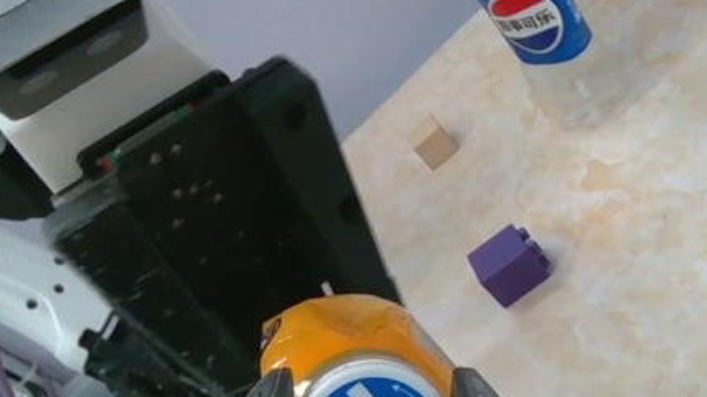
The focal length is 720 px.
Would a finger opening of 0.026 meters be wide enough for the purple cube located at (511,266)? Format: JSON
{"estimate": false}
Tell me which way the purple cube located at (511,266) should move sideways to be centred in the frame. Format: JSON
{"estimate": "left"}
